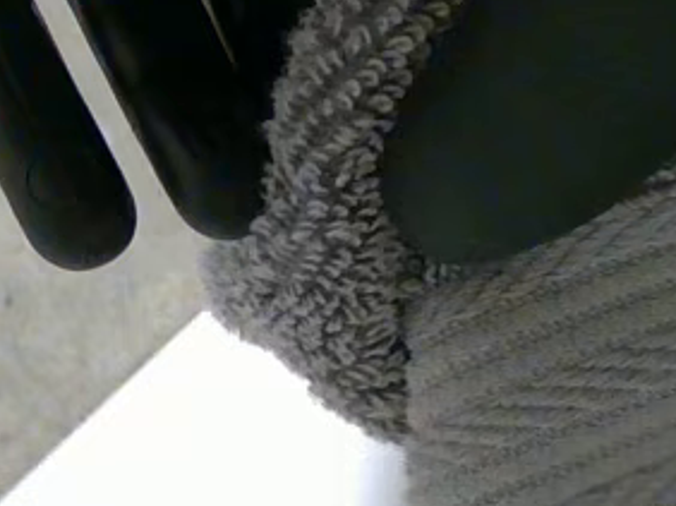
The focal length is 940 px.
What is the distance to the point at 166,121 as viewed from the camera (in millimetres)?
127

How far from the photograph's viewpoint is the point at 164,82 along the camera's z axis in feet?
0.42

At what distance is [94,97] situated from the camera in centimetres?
66.9

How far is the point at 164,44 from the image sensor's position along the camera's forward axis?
0.13 m

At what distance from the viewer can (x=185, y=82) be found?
127 mm

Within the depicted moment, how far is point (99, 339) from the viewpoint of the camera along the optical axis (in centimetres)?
68.3

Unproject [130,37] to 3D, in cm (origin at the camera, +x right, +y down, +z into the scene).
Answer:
(-2.8, -2.9, 12.8)

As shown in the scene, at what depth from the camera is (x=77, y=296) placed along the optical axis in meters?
0.68

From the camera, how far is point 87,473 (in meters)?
0.60

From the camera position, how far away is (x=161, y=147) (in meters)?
0.13

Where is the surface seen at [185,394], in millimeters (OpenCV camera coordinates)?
(-98, 91, 607)

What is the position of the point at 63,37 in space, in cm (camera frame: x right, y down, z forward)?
(-19.2, -15.1, 65.8)
